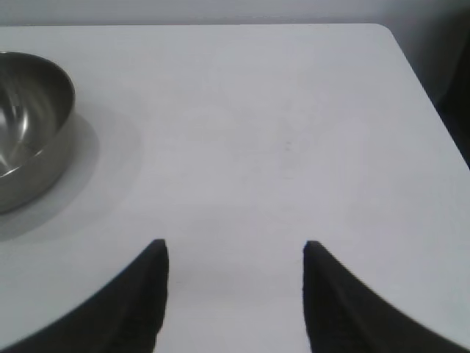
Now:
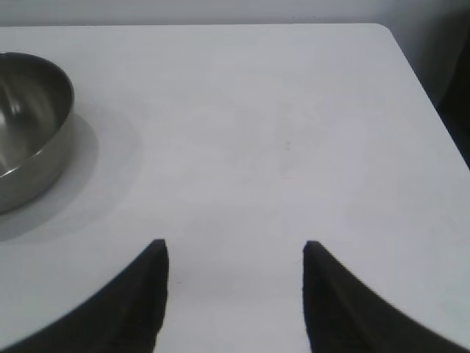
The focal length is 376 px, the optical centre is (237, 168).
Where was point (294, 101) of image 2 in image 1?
[295, 101]
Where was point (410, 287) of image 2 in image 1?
[409, 288]
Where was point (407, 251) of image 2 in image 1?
[407, 251]
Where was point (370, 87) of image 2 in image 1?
[370, 87]
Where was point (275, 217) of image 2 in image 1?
[274, 217]
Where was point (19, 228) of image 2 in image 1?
[20, 228]
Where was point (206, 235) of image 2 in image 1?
[206, 235]
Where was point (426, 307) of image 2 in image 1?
[425, 307]
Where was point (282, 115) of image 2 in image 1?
[282, 115]
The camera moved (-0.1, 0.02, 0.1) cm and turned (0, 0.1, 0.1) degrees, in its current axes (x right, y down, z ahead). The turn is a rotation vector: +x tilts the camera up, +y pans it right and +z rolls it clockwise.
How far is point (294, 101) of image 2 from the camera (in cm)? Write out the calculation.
Same point in image 1: (295, 101)
Lens distortion: small
Without the rotation = (295, 101) rotated by (0, -0.1, -0.1) degrees = (294, 101)
Disparity in x = 294 - 294 = 0 px, too small to triangulate
Depth ≈ 51.6 cm
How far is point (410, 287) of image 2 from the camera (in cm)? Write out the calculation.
Same point in image 1: (409, 288)
Lens distortion: small
Without the rotation = (409, 288) rotated by (0, -0.1, -0.1) degrees = (408, 288)
Disparity in x = 408 - 410 = -2 px, too small to triangulate
Depth ≈ 33.7 cm
